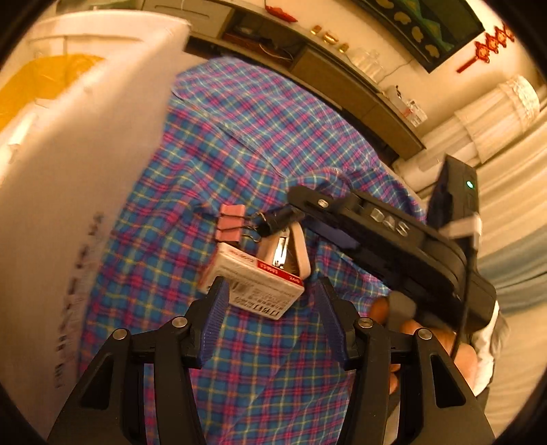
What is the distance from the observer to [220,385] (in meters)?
0.122

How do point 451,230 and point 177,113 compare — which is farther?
point 177,113

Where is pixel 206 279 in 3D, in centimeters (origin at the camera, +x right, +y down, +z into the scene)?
(-4.3, 3.5, 13.6)

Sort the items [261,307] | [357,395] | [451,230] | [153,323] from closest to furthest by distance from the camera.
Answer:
[357,395] → [451,230] → [153,323] → [261,307]

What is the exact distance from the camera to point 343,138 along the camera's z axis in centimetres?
27.6

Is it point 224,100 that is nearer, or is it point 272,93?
point 224,100

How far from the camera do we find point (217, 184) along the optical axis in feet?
0.601

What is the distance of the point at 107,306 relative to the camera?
4.10 inches

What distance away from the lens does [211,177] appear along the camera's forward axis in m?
0.184

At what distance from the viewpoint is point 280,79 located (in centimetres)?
28.1

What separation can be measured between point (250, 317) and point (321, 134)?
0.246 metres

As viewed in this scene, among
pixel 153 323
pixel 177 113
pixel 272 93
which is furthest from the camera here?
pixel 272 93

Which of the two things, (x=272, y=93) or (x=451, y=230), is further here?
(x=272, y=93)

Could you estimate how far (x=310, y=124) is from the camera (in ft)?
0.864

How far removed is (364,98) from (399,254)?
137.3cm

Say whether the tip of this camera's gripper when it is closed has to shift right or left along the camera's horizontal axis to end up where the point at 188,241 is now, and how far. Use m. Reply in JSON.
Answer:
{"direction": "left", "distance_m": 0.063}

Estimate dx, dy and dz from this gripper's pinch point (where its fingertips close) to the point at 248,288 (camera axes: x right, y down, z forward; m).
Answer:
(-0.015, 0.007, 0.010)

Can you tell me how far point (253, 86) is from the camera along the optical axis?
260 mm

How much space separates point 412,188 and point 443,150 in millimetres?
501

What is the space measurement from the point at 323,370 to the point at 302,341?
0.133ft

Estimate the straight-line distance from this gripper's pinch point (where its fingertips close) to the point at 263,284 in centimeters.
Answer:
1.2

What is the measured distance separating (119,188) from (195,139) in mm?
95

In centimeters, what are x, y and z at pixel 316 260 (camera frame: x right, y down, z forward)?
(4.1, 3.0, 18.5)

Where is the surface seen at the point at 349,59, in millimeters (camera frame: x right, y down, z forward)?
(549, -1161, 1038)

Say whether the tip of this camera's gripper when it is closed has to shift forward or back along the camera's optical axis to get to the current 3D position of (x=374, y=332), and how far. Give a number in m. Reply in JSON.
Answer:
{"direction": "back", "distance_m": 0.064}

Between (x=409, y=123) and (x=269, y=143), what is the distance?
1652mm

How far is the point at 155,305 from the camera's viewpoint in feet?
0.410
